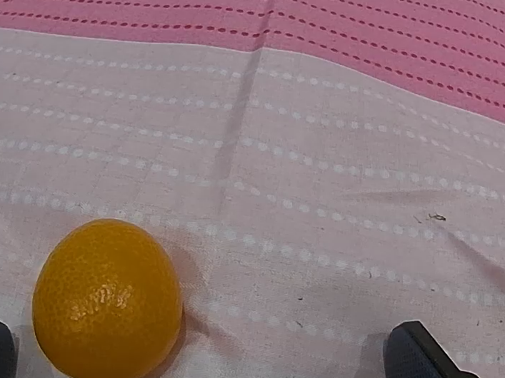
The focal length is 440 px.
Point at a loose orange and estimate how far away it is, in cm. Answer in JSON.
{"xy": [108, 300], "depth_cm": 8.8}
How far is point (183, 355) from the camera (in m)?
0.105
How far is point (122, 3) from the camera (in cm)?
21.2
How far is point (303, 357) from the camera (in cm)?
10.5
